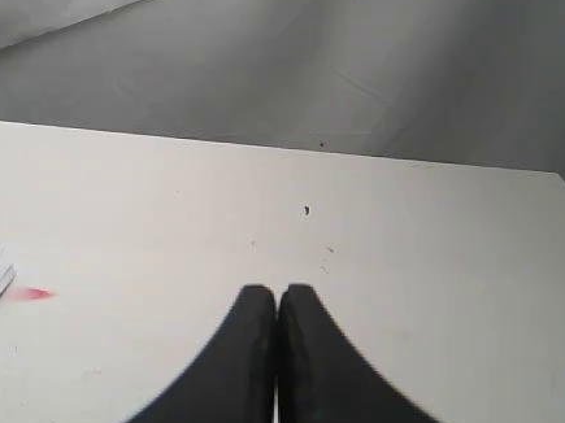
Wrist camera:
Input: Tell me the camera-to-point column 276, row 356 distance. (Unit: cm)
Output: 10.2 centimeters
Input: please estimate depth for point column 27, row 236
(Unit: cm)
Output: 49.6 centimeters
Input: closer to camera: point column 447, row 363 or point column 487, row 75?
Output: point column 447, row 363
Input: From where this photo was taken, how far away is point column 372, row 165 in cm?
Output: 67.9 centimeters
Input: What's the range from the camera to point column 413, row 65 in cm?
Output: 91.4 centimeters
